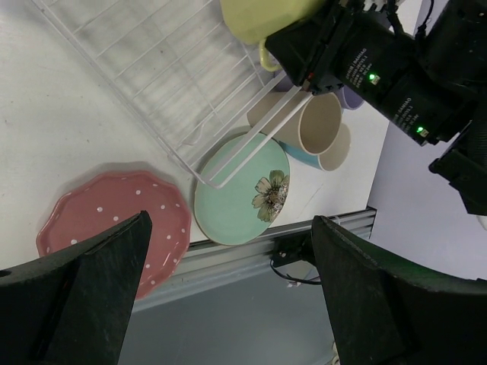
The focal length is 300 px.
In a left-to-right mirrored copy of this picture, which half holds the part of the dish rack at (168, 56): right or left?
Right
Would shoving the dish rack at (168, 56) rightward bring it closer to the middle of the picture?
Yes
